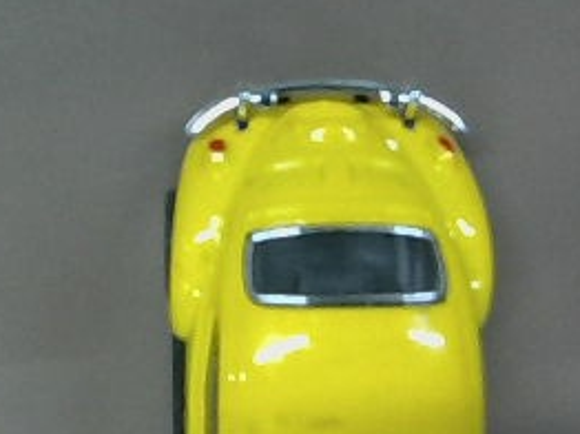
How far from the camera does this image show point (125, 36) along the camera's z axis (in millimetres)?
161

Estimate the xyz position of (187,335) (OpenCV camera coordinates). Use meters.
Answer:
(-0.015, 0.017, 0.147)

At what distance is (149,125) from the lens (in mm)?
164

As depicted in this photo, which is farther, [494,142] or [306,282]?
[494,142]

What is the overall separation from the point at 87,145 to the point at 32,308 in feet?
0.095

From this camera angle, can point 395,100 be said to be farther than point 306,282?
Yes

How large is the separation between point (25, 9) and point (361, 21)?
0.177 feet

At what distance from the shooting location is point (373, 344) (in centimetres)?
13.7

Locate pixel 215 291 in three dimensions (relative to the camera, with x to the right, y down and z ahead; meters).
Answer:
(-0.010, 0.010, 0.142)

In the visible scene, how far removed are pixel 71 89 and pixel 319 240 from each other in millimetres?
51

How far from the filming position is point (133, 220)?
0.167 m

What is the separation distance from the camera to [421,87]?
0.547 feet

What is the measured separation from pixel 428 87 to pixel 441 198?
0.026 m

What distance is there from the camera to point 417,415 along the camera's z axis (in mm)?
138

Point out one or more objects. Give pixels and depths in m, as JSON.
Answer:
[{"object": "car", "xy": [339, 373], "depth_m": 0.137}]

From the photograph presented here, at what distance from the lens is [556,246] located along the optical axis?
0.173m

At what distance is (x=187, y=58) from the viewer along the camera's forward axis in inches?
6.41
